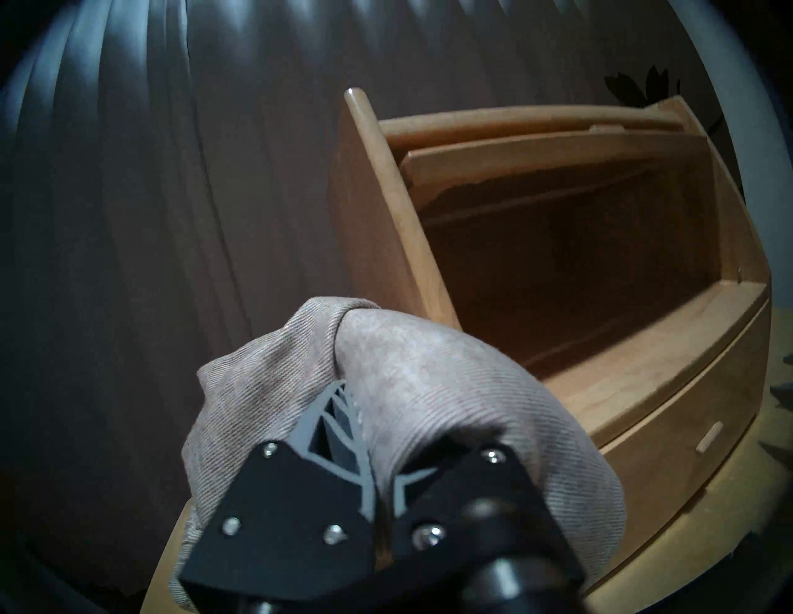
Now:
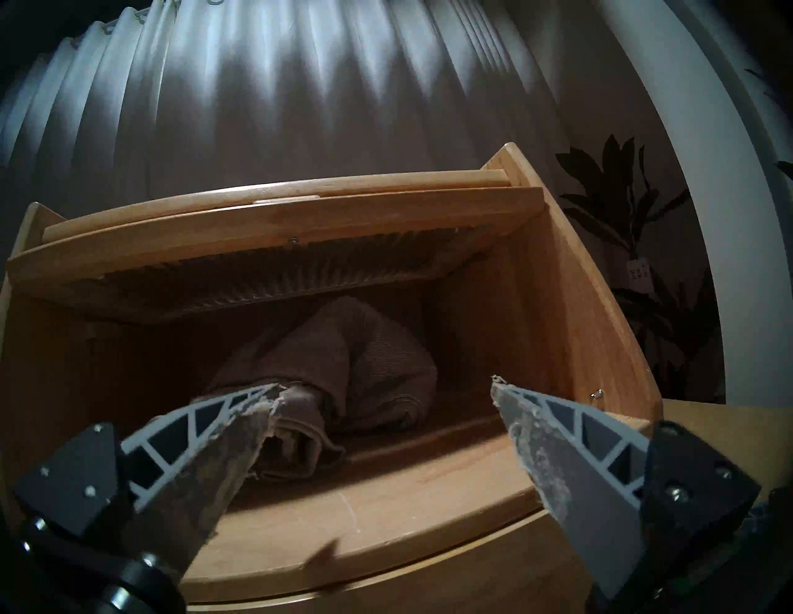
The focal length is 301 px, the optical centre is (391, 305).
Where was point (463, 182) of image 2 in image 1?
[663, 121]
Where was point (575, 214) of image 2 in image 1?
hidden
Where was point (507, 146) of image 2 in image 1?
[677, 99]
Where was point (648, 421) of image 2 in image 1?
[766, 285]
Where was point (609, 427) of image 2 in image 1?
on the gripper
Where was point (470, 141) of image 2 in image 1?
[518, 60]
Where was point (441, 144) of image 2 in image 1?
[490, 63]
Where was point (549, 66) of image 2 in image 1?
out of view
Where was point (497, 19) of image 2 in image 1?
out of view
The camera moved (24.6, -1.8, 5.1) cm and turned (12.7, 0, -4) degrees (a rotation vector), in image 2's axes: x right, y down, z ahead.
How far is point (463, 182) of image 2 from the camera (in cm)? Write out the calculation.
Same point in image 1: (663, 121)
Lens distortion: too large to triangulate
Depth by eye ≈ 23.6 cm
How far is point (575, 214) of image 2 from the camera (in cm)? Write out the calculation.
Same point in image 1: hidden, so can't triangulate
Depth by eye ≈ 114.0 cm
